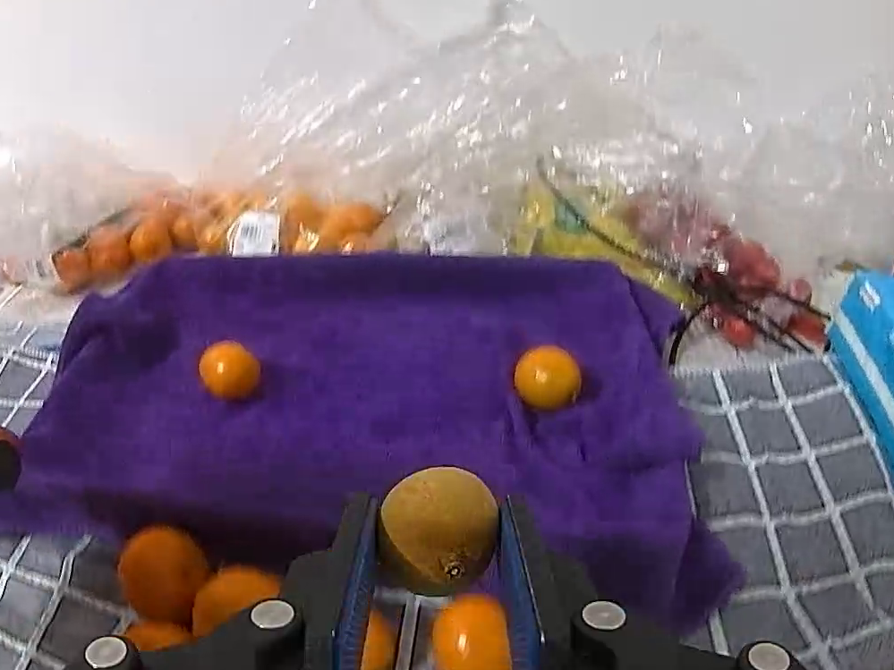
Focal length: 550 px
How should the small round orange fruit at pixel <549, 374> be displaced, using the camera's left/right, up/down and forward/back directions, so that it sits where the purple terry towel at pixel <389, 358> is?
left by 84 millimetres, up by 9 millimetres, forward by 53 millimetres
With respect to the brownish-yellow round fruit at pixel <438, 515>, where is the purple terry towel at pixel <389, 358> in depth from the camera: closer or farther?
farther
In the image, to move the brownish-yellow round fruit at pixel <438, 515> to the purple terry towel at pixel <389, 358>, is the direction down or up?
up
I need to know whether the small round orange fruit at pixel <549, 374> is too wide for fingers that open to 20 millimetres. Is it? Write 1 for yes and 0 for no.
1
